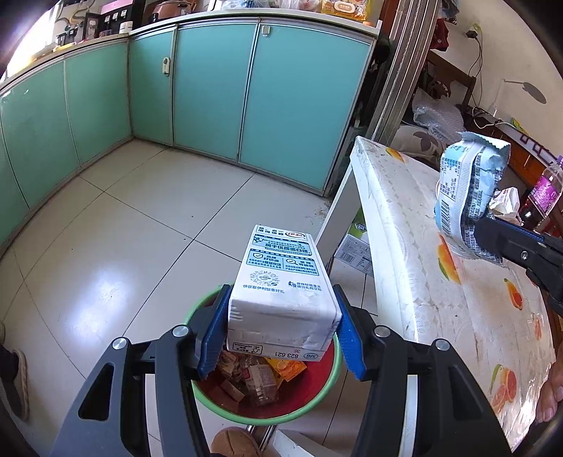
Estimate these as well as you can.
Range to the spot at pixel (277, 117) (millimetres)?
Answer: It's 768mm away.
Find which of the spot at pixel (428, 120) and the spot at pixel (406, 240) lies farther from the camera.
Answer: It's the spot at pixel (428, 120).
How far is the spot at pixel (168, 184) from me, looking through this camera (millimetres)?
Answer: It's about 850mm away.
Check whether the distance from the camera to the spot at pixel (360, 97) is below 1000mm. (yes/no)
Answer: Yes.
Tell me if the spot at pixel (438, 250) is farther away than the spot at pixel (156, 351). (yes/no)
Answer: Yes.
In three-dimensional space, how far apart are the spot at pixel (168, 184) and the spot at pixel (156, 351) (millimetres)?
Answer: Roughly 957mm.
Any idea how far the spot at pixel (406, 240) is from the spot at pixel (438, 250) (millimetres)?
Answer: About 49mm apart.
